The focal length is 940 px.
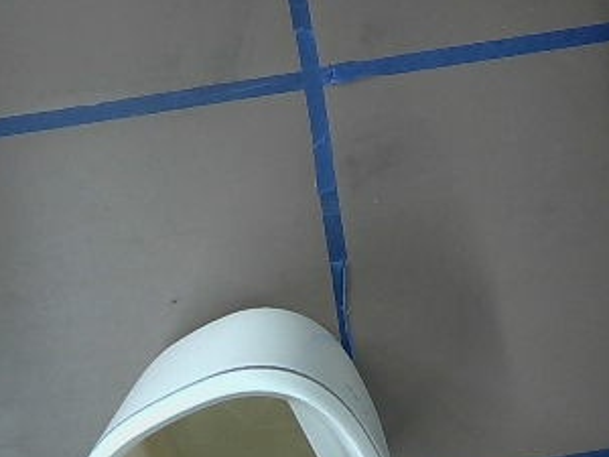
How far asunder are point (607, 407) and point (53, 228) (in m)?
0.32

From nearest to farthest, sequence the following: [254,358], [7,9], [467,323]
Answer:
[254,358] → [7,9] → [467,323]

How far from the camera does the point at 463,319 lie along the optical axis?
20.61 inches

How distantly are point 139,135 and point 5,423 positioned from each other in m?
0.18

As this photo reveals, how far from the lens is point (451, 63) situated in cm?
49.4

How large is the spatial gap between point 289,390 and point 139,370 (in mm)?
169

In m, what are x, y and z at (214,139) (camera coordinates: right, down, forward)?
(-0.048, -0.048, 0.505)

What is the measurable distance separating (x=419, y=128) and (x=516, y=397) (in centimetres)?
16.2

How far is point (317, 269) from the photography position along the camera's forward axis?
1.702 feet

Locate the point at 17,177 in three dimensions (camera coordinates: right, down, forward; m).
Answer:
(-0.154, -0.028, 0.511)

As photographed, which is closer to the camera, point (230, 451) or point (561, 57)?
point (561, 57)

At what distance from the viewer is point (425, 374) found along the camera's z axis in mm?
530

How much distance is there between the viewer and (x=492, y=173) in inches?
19.93

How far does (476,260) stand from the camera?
51.7cm

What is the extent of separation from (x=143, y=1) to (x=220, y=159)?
9.3 cm

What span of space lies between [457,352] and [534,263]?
2.59 inches

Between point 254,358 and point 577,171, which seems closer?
point 254,358

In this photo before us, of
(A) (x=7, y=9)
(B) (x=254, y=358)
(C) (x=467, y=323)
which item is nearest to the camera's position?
(B) (x=254, y=358)

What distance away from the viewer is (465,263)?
0.52 meters

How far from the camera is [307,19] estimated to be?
1.610ft

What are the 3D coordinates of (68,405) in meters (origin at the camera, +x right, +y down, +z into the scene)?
(-0.130, 0.097, 0.536)

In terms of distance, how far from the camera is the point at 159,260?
51.9cm
